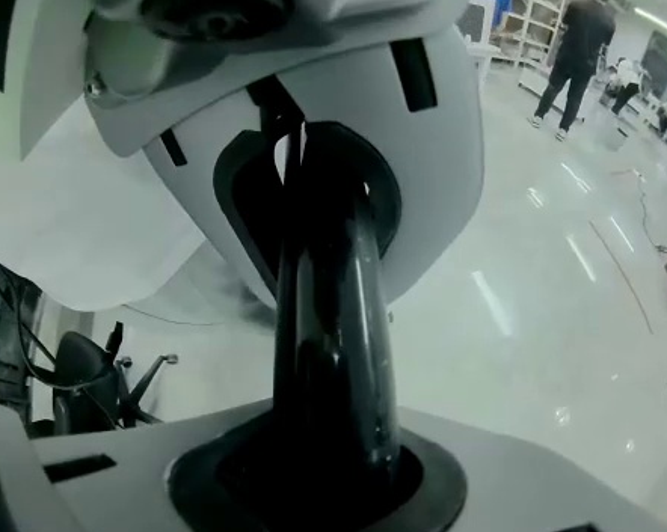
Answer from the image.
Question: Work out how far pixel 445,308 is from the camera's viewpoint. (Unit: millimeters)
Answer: Its depth is about 1027 millimeters.

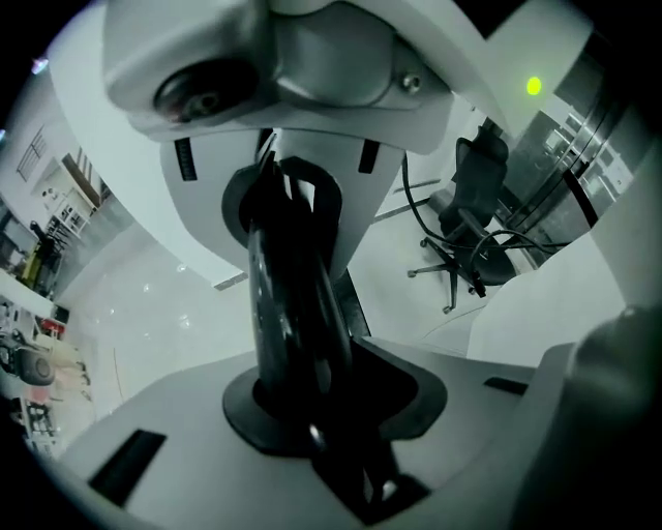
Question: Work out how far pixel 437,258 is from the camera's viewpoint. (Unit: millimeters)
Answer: Its depth is about 1302 millimeters.

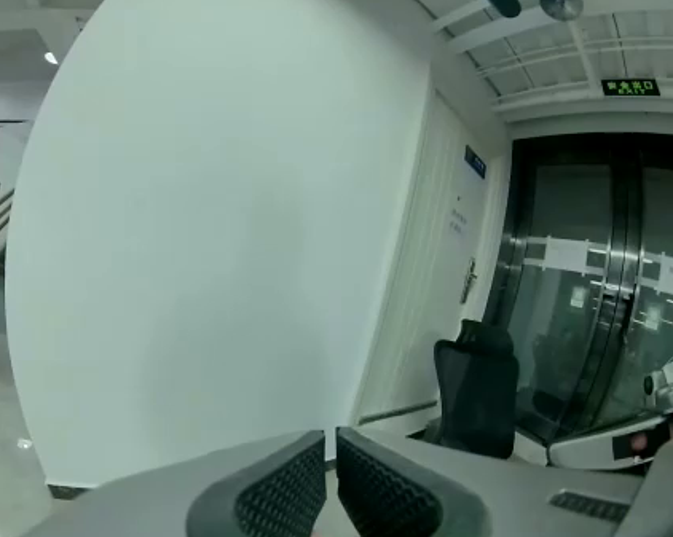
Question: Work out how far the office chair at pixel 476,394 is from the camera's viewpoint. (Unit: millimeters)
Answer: Its depth is about 961 millimeters.

